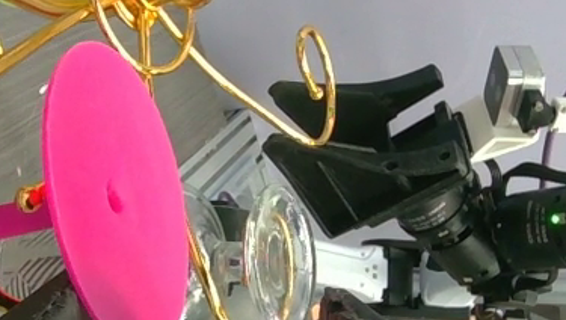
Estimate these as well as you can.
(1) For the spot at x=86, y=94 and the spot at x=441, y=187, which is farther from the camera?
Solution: the spot at x=441, y=187
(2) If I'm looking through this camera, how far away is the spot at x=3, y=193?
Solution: about 53.8 centimetres
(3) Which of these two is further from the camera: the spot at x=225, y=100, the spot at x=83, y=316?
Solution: the spot at x=225, y=100
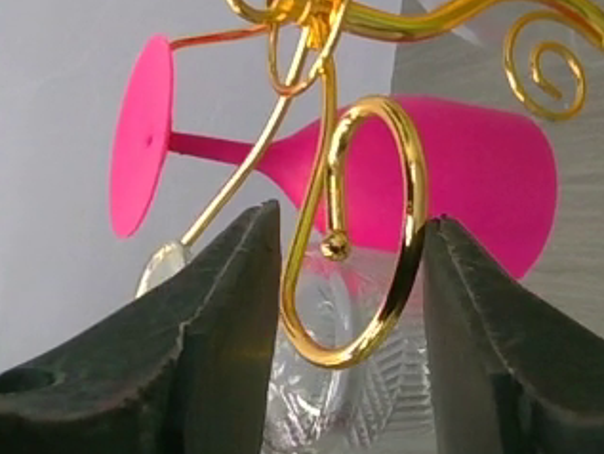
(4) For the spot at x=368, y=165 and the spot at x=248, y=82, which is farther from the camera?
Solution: the spot at x=248, y=82
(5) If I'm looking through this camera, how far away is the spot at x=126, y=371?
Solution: about 8.3 centimetres
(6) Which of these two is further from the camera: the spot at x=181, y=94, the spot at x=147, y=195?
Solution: the spot at x=181, y=94
